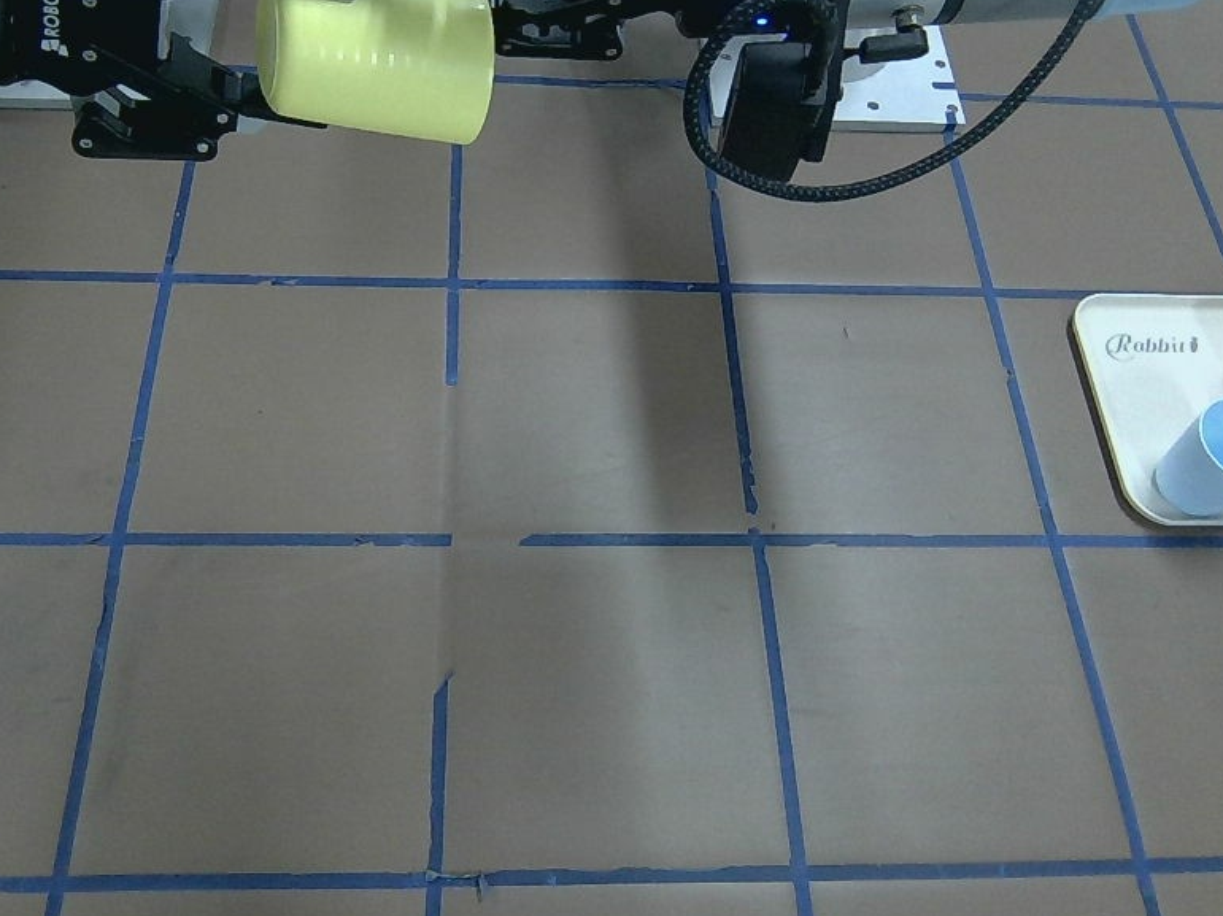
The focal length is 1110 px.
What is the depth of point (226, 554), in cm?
83.8
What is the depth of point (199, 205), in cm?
99.9
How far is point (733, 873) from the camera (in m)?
0.743
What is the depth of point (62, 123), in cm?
103.9
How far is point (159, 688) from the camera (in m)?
0.790
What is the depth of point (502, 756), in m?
0.773
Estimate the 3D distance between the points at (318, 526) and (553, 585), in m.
0.188
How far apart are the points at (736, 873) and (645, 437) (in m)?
0.330
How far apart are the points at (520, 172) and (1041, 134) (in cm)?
51.8
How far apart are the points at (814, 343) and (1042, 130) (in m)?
0.366
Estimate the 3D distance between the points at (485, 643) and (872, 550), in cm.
31.2
